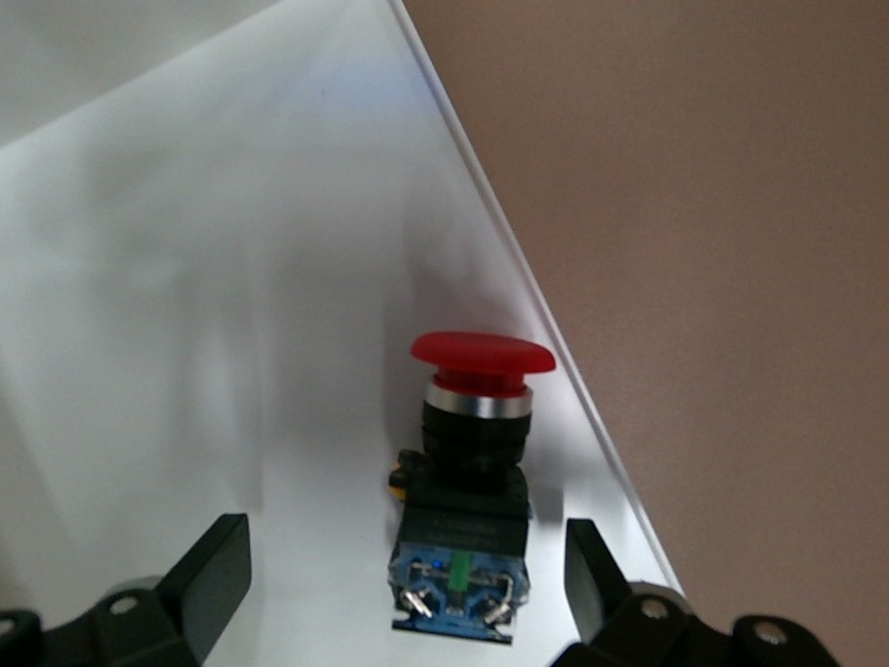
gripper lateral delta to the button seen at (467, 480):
Right 1.6 cm.
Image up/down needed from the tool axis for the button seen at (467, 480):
Up.
